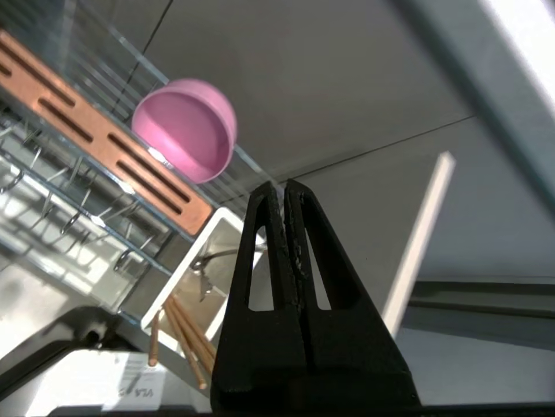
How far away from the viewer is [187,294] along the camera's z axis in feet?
1.386

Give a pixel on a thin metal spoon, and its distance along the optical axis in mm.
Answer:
[226, 252], 435 mm

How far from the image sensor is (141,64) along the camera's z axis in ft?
1.888

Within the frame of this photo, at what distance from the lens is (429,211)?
0.962 feet

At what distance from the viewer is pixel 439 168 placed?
0.310 meters

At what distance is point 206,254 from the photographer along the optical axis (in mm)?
428
